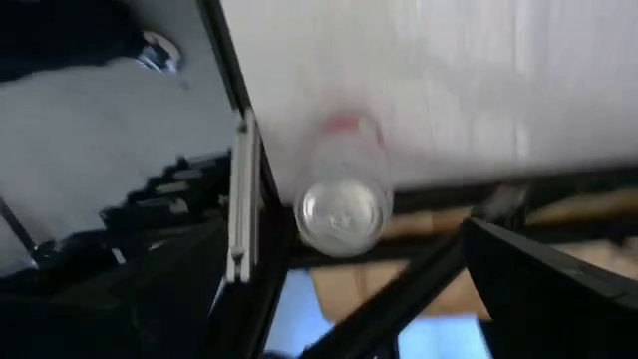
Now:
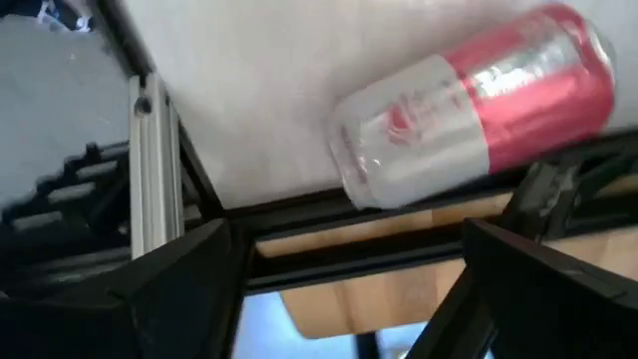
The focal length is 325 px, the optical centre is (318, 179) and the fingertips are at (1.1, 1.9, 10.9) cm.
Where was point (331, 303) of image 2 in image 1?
[352, 287]
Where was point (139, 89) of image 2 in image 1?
[241, 117]
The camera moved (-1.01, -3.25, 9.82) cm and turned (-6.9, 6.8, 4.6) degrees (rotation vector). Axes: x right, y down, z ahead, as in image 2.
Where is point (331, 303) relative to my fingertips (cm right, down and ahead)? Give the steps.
Same point in image 1: (352, 287)
Lens distortion: small
Without the rotation = (352, 287) rotated by (6.9, -6.8, -4.6) degrees = (320, 243)
Disparity in y = 243 - 303 = -60 px
Pixels from centre = 243 - 179 = 64 px
Depth = (focal length × move down - pixels from centre × move ahead) / disparity = (325 × (-3.25) - 64 × 9.82) / (-60) = (-1056.25 - 628.48) / (-60) = -1684.73 / (-60) = 28.1 cm
Right of the camera = (x - centre x) × depth / focal length = (331 - 318) × 28.1 / 325 = 1.1 cm
Down from the camera = (y - centre y) × depth / focal length = (303 - 179) × 28.1 / 325 = 10.7 cm
From the fingertips = (right, down, depth) - fingertips = (1.1, 10.7, 28.1) - (1.1, 1.9, 10.9) = (0.0, 8.8, 17.2) cm
If I closed now, would that point be between the fingertips? no
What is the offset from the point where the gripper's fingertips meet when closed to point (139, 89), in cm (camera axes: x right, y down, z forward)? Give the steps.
Same point in image 1: (241, 117)
Lens distortion: small
Without the rotation = (241, 117) rotated by (6.9, -6.8, -4.6) degrees = (189, 81)
Disparity in x = 189 - 139 = 50 px
Pixels from centre = 189 - 318 = -129 px
Depth = (focal length × move right - pixels from centre × move ahead) / disparity = (325 × (-1.01) - (-129) × 9.82) / 50 = (-328.25 - (-1266.78)) / 50 = 938.53 / 50 = 18.8 cm
Right of the camera ≈ -10.5 cm
Down from the camera ≈ -5.3 cm
From the fingertips = (right, down, depth) - fingertips = (-10.5, -5.3, 18.8) - (1.1, 1.9, 10.9) = (-11.6, -7.2, 7.9) cm
If I closed now, would that point be between the fingertips? no
